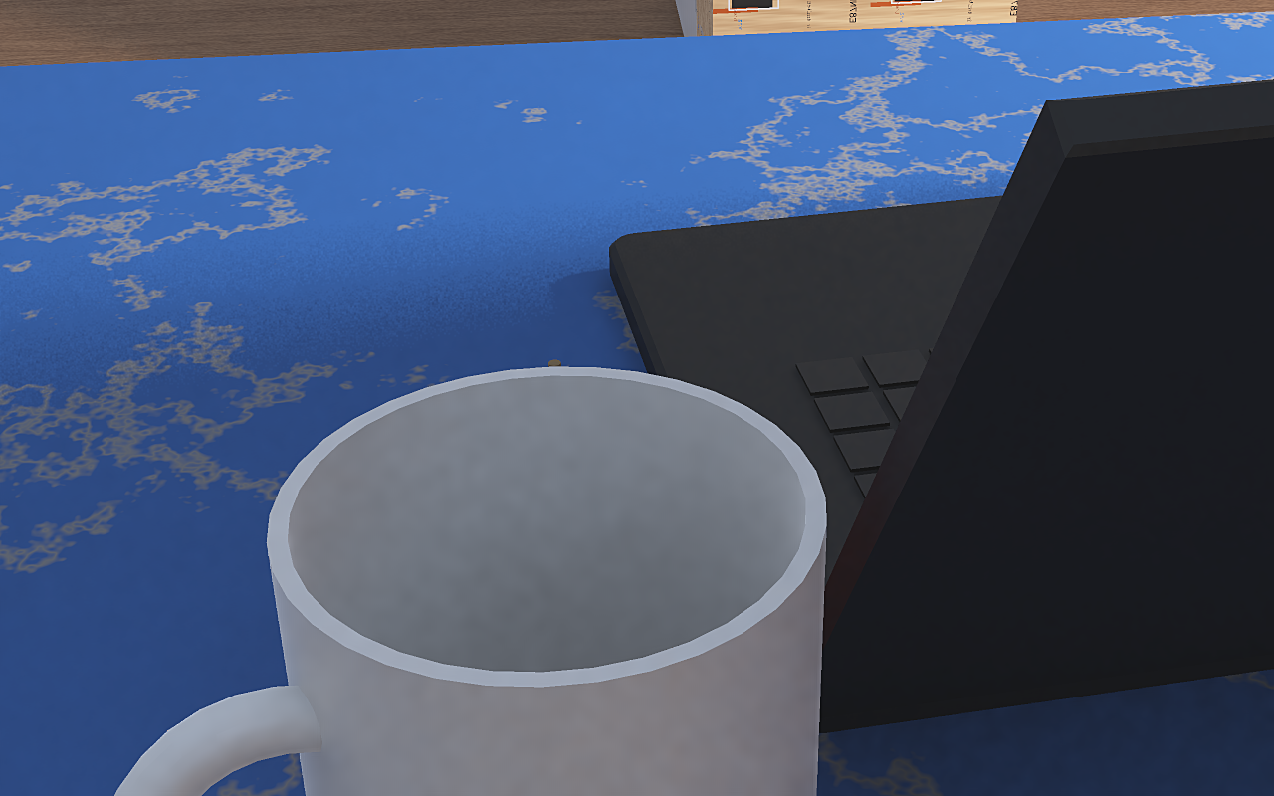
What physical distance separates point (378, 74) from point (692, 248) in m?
0.22

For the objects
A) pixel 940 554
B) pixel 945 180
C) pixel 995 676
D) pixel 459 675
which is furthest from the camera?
pixel 945 180

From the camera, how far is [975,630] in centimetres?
35.4

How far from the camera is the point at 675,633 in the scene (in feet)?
1.07

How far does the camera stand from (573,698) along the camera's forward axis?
0.24m

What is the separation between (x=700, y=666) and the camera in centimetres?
24.4

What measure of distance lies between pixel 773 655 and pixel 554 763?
34 mm

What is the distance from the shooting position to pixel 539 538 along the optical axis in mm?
323

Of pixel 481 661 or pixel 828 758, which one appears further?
pixel 828 758

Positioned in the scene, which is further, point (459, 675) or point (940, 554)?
point (940, 554)

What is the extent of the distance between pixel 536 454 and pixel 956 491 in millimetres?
72

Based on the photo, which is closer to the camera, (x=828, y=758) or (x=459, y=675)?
(x=459, y=675)

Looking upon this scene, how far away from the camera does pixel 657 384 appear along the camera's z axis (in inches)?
11.92

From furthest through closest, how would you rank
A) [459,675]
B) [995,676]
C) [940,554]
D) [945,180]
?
[945,180] > [995,676] > [940,554] > [459,675]

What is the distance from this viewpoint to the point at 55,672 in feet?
1.38

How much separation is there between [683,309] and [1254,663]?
19.7 cm

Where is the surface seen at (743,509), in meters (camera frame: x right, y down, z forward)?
(0.018, 0.018, 0.302)

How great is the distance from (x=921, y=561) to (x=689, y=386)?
5.1 centimetres

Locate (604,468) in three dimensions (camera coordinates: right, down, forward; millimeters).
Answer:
(-6, 12, 315)

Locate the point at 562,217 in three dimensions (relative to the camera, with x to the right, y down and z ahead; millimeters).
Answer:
(-25, -61, 619)

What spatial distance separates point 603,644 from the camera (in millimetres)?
335

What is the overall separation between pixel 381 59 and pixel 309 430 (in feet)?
0.94

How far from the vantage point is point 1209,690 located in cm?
40.5
